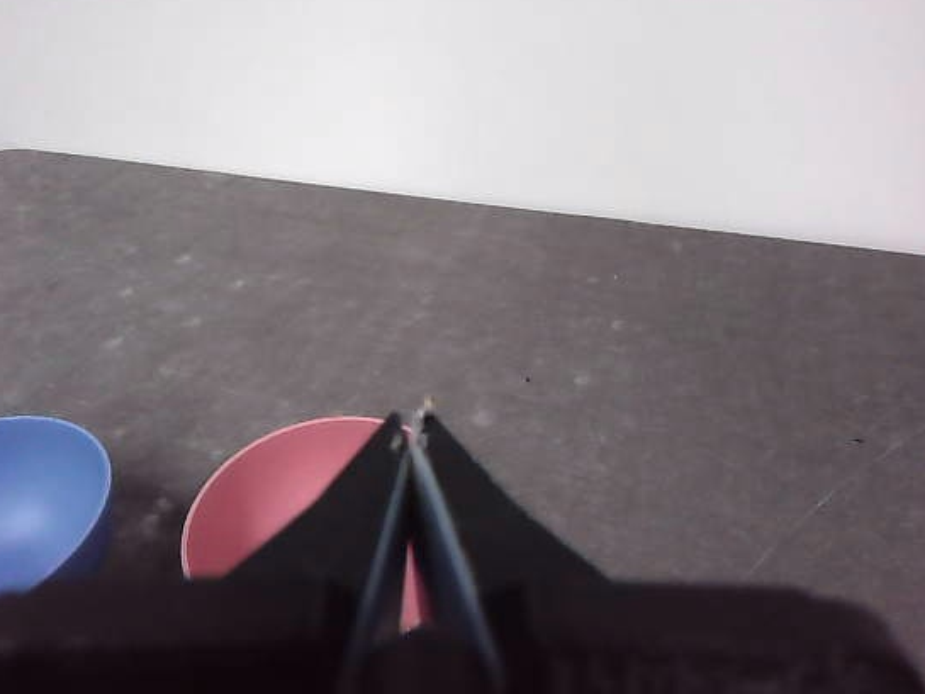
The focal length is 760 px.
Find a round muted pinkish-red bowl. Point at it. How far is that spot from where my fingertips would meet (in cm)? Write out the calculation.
Where the fingertips would meet: pixel (409, 432), depth ≈ 13.4 cm
Round muted pinkish-red bowl: pixel (285, 469), depth ≈ 44.1 cm
Forward = object depth − fingertip depth = 44.1 − 13.4 = 30.7 cm
Right of the fingertips ≈ -7.2 cm
Down from the fingertips ≈ 8.1 cm
Straight-line distance = √(forward² + right² + down²) = √(30.7² + (-7.2)² + 8.1²) = 32.6 cm
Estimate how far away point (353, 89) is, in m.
0.82
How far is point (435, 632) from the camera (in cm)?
9.0
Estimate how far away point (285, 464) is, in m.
0.44
